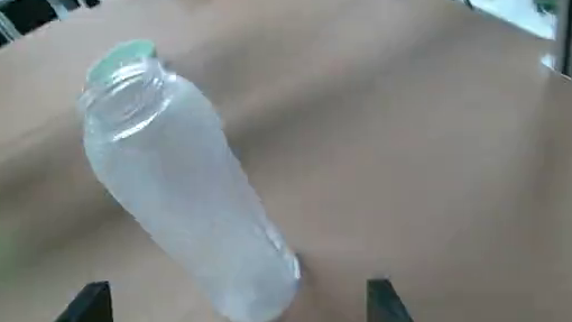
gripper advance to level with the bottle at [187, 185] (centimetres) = 11.7
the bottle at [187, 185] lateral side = left
